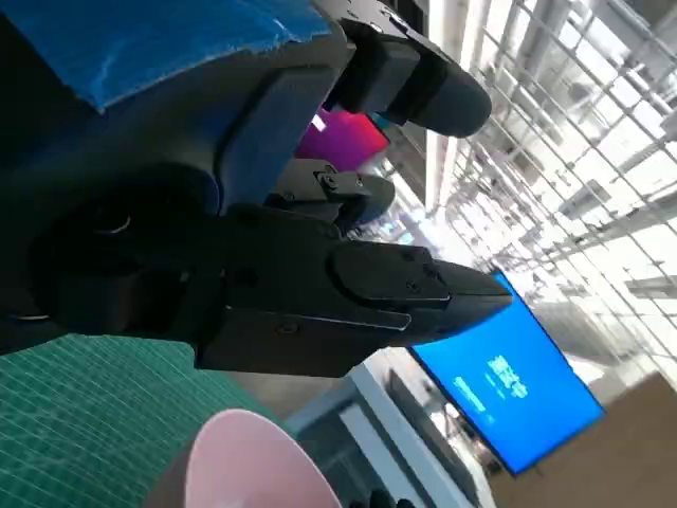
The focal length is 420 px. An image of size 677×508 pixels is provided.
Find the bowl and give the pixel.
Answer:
(249, 466)

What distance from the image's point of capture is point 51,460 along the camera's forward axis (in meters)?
0.27

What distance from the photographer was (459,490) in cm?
104.3

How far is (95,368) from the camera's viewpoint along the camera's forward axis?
356 mm

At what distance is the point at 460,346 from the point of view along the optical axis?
1183mm

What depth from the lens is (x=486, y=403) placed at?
46.26 inches

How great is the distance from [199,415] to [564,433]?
1.14 m

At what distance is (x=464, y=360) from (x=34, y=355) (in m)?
1.07

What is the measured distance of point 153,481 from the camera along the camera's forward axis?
1.078 ft

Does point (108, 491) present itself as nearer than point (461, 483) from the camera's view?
Yes

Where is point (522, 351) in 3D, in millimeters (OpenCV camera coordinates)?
(529, 273, 1182)

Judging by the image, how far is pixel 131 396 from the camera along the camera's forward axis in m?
0.37

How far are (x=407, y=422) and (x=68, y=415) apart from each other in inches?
34.19

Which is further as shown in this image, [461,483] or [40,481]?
[461,483]

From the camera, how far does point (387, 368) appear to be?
3.984 ft

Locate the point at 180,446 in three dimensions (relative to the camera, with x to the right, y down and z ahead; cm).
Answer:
(-14.5, 17.5, 38.0)

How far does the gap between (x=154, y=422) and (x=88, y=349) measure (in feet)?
0.29

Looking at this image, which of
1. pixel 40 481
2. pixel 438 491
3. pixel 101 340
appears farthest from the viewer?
pixel 438 491
